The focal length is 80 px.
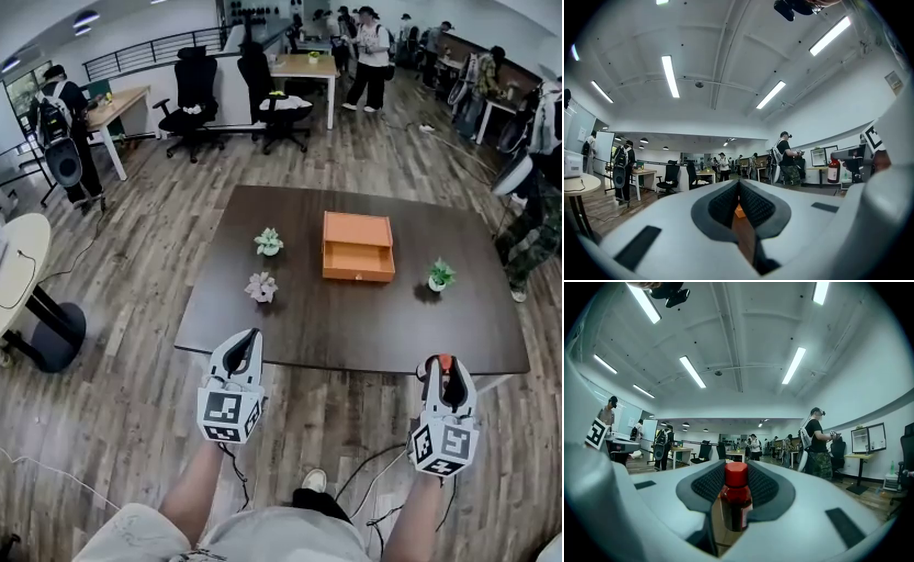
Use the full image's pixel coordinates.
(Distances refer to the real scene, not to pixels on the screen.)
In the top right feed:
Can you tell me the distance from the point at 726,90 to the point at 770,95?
1.473 m

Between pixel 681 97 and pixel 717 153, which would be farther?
pixel 717 153

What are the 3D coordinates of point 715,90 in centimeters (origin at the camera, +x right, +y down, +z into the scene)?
(-77.2, -164.4, 248.5)

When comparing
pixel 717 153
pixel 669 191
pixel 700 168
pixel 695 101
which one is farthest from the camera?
pixel 717 153

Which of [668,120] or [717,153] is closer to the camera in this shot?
[668,120]

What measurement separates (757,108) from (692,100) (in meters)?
2.561

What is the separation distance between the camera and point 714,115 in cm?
329.4

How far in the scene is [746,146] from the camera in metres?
6.223

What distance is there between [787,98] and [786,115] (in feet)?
2.303

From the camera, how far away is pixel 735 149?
5.812 m

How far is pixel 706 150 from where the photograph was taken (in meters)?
5.062

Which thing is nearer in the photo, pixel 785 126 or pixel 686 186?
pixel 686 186

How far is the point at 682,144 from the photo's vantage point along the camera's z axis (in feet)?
15.086

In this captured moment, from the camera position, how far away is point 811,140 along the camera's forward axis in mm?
2215

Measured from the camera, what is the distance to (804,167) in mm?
2363

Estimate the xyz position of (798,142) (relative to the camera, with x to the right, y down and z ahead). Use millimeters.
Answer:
(2194, 114, 2661)

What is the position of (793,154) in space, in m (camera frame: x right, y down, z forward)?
(1.222, 0.352, 1.637)

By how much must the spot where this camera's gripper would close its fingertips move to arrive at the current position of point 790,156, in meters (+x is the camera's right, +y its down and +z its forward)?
(1.161, 0.338, 1.554)

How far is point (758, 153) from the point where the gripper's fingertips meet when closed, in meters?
5.180

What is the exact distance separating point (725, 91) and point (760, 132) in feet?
7.773

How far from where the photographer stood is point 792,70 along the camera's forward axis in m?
1.717

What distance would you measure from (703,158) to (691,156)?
0.727m

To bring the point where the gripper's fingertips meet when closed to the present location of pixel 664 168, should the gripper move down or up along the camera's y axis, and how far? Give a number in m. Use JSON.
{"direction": "down", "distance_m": 0.914}

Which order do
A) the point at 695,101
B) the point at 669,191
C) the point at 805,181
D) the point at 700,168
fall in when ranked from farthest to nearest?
the point at 700,168, the point at 695,101, the point at 805,181, the point at 669,191

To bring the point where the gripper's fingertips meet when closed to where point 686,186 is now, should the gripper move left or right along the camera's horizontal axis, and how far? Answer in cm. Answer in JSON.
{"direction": "left", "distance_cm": 172.5}

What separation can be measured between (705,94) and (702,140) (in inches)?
121.16

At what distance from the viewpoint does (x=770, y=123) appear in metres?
3.992
